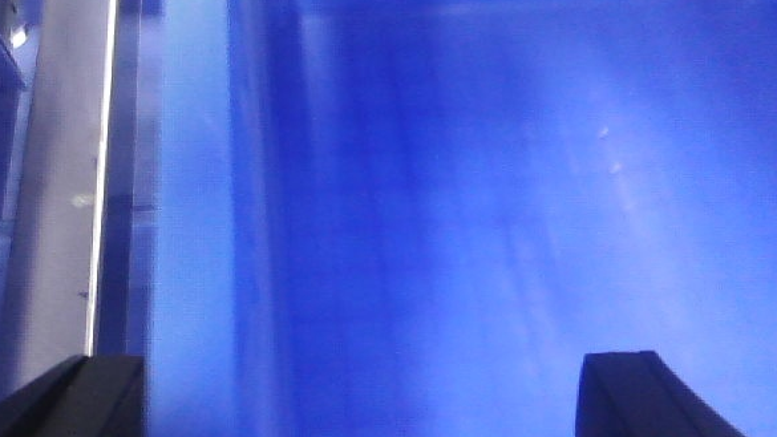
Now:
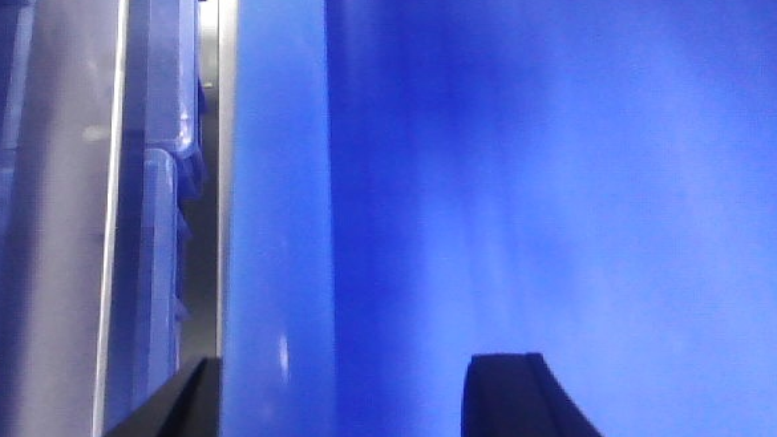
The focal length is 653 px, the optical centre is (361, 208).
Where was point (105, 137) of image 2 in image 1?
[90, 203]
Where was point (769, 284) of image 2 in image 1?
[715, 311]
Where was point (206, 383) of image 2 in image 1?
on the gripper
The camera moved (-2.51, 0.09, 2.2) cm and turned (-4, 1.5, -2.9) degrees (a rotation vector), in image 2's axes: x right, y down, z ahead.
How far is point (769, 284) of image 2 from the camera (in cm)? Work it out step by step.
In image 1: (715, 311)
Lens distortion: small
Corrected for the turn = (715, 311) rotated by (4, -1.5, 2.9) degrees = (686, 281)
Parallax in x = 686 - 769 = -83 px
Pixels from centre = 686 - 361 = 325 px
Depth = (focal length * move right - pixels from centre * move ahead) / parallax = (653 * (-2.51) - 325 * 2.2) / (-83) = (-1639.03 - 715) / (-83) = -2354.03 / (-83) = 28.4 cm
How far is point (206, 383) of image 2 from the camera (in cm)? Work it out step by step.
In image 1: it moves with the camera, so can't triangulate
Depth: about 10.4 cm
